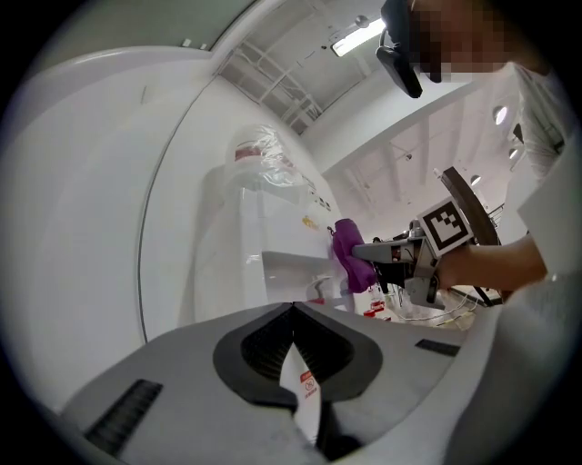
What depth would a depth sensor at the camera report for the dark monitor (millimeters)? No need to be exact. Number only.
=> Not in view
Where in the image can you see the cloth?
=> [347, 254]
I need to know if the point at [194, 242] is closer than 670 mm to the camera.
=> Yes
